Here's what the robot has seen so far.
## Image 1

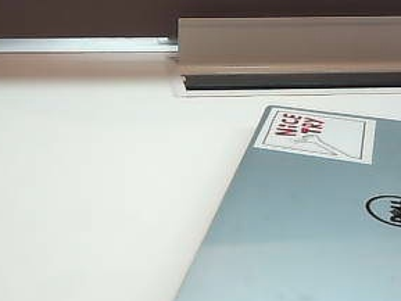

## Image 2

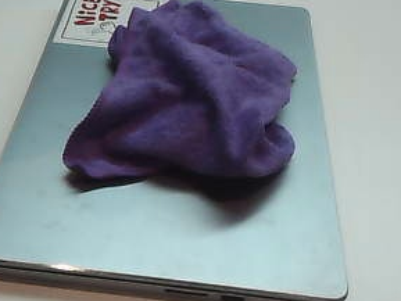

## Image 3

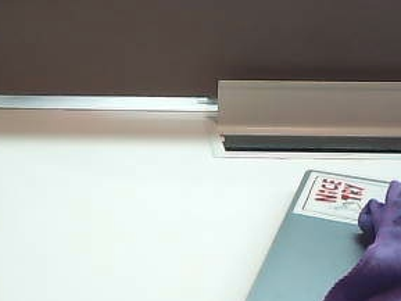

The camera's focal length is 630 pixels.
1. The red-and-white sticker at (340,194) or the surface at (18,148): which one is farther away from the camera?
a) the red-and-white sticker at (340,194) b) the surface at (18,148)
b
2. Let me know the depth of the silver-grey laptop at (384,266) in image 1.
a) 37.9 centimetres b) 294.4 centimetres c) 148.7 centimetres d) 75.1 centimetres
a
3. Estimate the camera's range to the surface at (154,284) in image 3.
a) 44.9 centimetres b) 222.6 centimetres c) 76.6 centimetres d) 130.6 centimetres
a
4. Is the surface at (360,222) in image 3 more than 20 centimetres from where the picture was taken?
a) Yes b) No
a
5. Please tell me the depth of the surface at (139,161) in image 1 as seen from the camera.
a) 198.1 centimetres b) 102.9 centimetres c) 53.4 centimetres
c
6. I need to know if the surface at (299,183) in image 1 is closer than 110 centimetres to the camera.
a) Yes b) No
a
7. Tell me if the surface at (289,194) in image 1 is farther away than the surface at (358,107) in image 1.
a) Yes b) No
b
